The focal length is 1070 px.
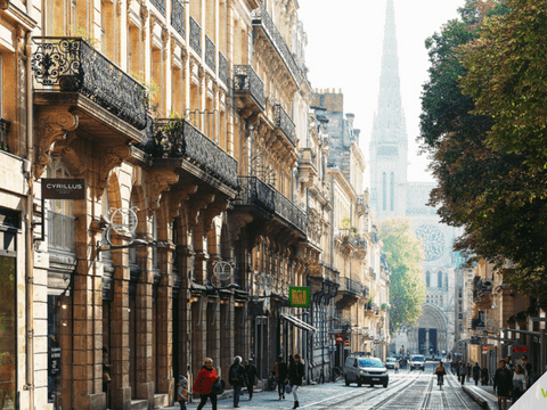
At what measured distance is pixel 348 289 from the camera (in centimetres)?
7940

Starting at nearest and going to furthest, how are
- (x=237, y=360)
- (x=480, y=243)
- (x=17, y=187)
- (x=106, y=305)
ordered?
(x=17, y=187)
(x=106, y=305)
(x=237, y=360)
(x=480, y=243)

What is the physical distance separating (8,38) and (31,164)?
212 cm

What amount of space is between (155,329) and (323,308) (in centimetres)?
4212

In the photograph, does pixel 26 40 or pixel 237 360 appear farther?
pixel 237 360

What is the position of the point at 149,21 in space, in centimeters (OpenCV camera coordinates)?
(-301, -448, 2604)

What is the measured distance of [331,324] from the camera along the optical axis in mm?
73804

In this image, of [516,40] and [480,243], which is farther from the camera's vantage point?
[480,243]

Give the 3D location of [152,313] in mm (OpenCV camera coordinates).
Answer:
(-2967, 2661, 26167)

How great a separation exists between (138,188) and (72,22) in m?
5.34

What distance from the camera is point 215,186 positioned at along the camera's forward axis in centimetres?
2940

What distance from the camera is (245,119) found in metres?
38.6

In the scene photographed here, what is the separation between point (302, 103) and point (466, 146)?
75.1ft

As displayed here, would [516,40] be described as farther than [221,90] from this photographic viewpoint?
No

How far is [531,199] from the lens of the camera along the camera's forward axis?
29705 millimetres

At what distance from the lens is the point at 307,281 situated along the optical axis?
5982 centimetres

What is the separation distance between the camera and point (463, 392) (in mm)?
50747

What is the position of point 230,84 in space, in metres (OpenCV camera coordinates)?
(-1.46, -4.11, 36.51)

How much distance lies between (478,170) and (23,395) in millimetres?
19032

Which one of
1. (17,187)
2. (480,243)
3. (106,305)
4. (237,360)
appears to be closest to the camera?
(17,187)

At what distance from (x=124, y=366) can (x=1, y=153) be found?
8.17 meters

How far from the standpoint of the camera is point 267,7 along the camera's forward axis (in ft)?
147

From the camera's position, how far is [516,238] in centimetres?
3296
